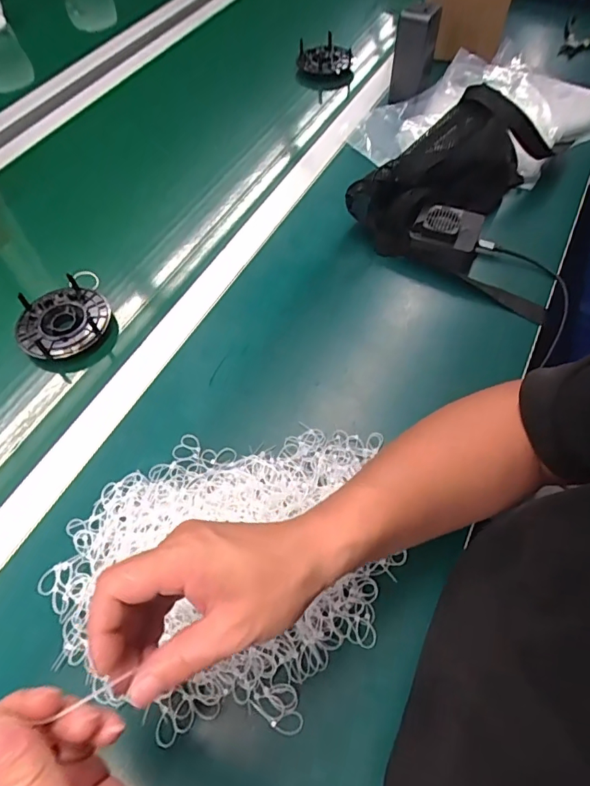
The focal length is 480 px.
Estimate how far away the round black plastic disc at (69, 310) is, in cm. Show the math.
Edges: (18, 318), (112, 318)
Physical span ≈ 10.5 cm
Span in pixels = 112 - 18 = 94 px
Distance = focal length · physical span / span in pixels = 480 · 10.5 / 94 = 53.6 cm
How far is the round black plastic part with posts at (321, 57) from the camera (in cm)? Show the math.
Edges: (298, 55), (352, 55)
Physical span ≈ 8.7 cm
Span in pixels = 352 - 298 = 54 px
Distance = focal length · physical span / span in pixels = 480 · 8.7 / 54 = 77.3 cm
